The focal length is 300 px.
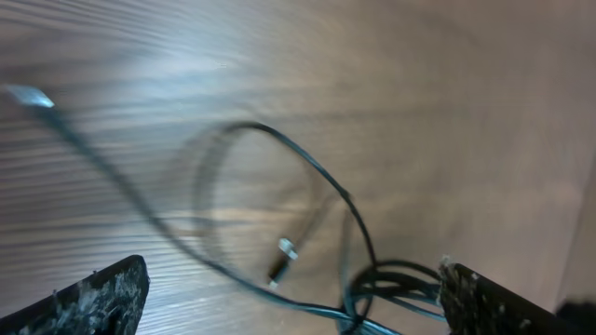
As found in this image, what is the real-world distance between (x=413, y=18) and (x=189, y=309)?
1.208 feet

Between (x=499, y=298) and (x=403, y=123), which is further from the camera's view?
(x=403, y=123)

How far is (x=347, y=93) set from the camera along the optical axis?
0.303 meters

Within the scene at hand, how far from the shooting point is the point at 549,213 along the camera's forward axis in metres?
0.630

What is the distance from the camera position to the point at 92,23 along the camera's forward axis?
190 millimetres

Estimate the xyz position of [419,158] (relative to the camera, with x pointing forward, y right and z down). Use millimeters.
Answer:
(379, 151, -12)

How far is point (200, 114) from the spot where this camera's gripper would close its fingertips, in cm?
17.6

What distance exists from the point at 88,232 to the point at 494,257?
60.9 centimetres

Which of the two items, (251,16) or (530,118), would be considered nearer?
(251,16)

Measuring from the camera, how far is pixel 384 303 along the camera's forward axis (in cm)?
40.3

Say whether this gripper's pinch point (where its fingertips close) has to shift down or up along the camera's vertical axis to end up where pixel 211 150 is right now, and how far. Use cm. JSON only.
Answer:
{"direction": "up", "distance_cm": 4.8}

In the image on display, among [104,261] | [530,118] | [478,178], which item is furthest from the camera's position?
[530,118]

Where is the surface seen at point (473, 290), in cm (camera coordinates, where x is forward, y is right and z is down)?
(7.8, 4.5, 3.2)

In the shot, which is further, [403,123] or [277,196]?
[403,123]

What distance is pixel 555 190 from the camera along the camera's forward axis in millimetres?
620

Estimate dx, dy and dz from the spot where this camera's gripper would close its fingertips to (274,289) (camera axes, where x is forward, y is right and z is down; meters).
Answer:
(0.209, -0.024, 0.089)

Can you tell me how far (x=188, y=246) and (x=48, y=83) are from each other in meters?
0.148

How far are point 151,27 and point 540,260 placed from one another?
832mm

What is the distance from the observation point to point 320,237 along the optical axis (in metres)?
0.322

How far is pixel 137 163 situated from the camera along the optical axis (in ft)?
0.719

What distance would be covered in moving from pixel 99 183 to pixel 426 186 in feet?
1.179

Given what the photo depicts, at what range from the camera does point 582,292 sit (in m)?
0.732

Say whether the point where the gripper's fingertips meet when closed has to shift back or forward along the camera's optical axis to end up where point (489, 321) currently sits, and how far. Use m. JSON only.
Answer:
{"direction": "back", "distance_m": 0.023}

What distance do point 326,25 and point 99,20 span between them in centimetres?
17.8

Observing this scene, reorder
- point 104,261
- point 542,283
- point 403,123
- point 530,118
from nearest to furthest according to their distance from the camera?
1. point 104,261
2. point 403,123
3. point 530,118
4. point 542,283

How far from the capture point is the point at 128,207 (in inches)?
8.74

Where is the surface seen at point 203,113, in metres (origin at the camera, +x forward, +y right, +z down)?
(0.236, -0.075, -0.043)
